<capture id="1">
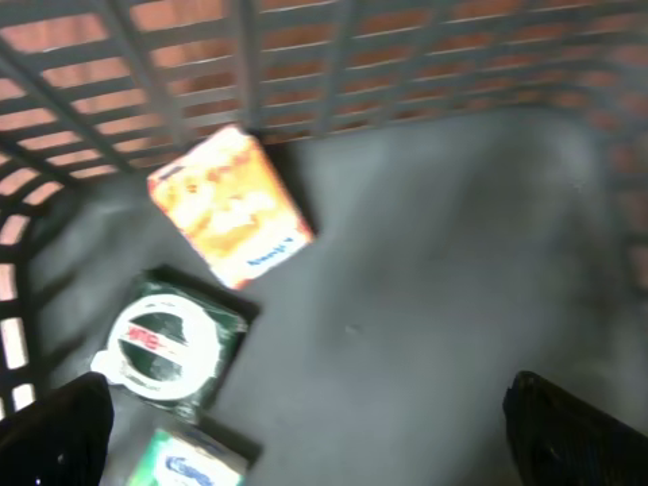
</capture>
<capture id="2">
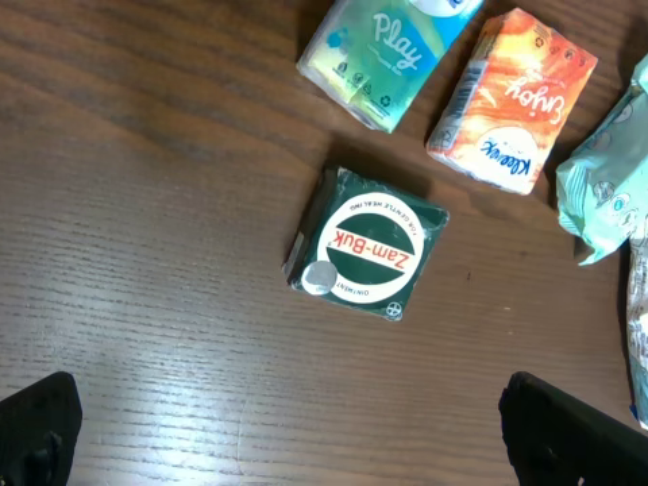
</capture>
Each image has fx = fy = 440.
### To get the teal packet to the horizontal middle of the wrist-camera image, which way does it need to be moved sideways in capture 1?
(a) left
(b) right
(b) right

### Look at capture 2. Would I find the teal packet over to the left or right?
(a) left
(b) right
(b) right

